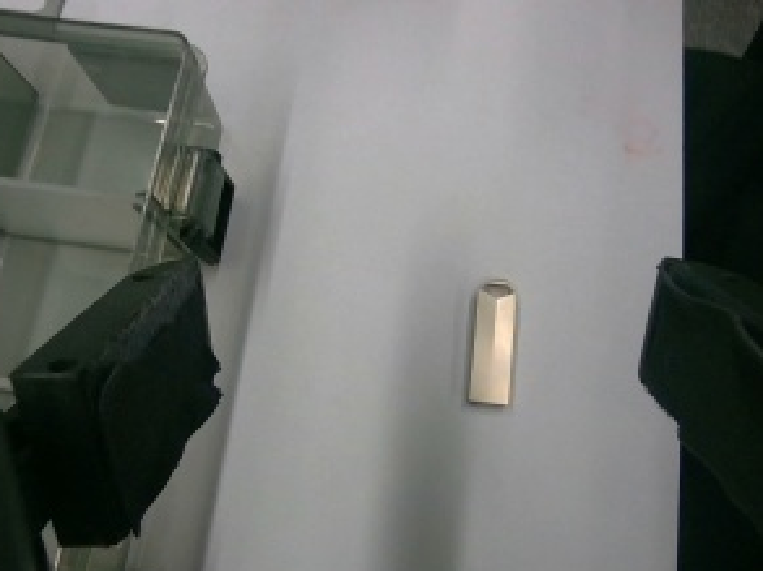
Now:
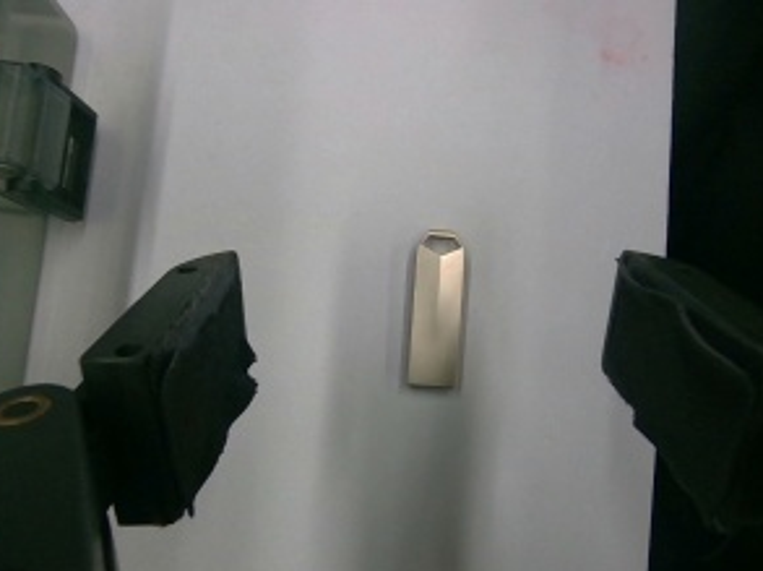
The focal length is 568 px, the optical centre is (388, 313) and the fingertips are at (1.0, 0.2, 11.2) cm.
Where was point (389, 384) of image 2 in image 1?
[453, 402]
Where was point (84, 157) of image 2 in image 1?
[223, 217]
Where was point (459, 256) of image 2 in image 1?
[511, 300]
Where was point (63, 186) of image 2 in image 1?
[213, 236]
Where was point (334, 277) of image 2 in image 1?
[410, 314]
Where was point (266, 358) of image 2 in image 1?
[354, 378]
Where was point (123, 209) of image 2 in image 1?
[248, 258]
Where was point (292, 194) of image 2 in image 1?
[378, 248]
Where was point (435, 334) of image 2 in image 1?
[491, 362]
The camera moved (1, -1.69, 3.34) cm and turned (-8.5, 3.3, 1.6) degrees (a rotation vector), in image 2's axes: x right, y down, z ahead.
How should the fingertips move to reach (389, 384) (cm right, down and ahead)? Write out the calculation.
In image 1: (453, 402)
Lens distortion: small
With the camera's turn undone = (453, 402) rotated by (8.5, -3.3, -1.6) degrees = (421, 315)
Shift in y = 315 - 384 = -69 px
Pixels from centre = 315 - 313 = 2 px
Depth = (focal length × move down - pixels from centre × move ahead) / shift = (568 × (-1.69) - 2 × 3.34) / (-69) = (-959.92 - 6.68) / (-69) = -966.6 / (-69) = 14.0 cm
Right of the camera = (x - centre x) × depth / focal length = (389 - 388) × 14.0 / 568 = 0.0 cm
Down from the camera = (y - centre y) × depth / focal length = (384 - 313) × 14.0 / 568 = 1.8 cm
Offset = (right, down, depth) - fingertips = (0.0, 1.8, 14.0) - (1.0, 0.2, 11.2) = (-1.0, 1.6, 2.8) cm
Between the fingers? no
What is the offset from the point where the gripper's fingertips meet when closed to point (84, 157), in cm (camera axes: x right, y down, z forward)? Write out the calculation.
In image 1: (223, 217)
Lens distortion: small
With the camera's turn undone = (223, 217) rotated by (8.5, -3.3, -1.6) degrees = (176, 130)
Shift in x = 176 - 84 = 92 px
Pixels from centre = 176 - 388 = -212 px
Depth = (focal length × move right - pixels from centre × move ahead) / shift = (568 × 1 - (-212) × 3.34) / 92 = (568 - (-708.08)) / 92 = 1276.08 / 92 = 13.9 cm
Right of the camera = (x - centre x) × depth / focal length = (84 - 388) × 13.9 / 568 = -7.4 cm
Down from the camera = (y - centre y) × depth / focal length = (157 - 313) × 13.9 / 568 = -3.8 cm
Offset = (right, down, depth) - fingertips = (-7.4, -3.8, 13.9) - (1.0, 0.2, 11.2) = (-8.4, -4.0, 2.7) cm
Between the fingers? no
